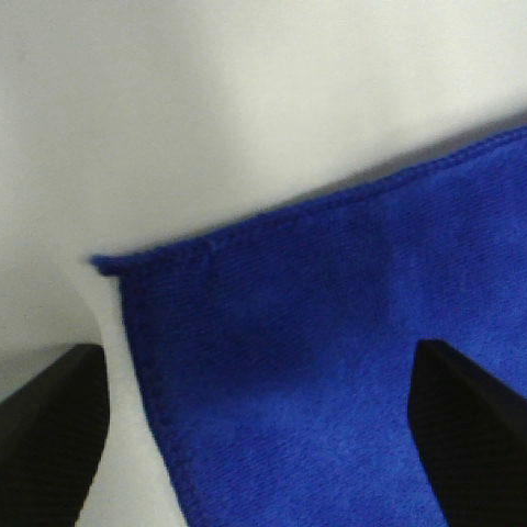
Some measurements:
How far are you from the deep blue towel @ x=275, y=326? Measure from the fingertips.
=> 18 millimetres.
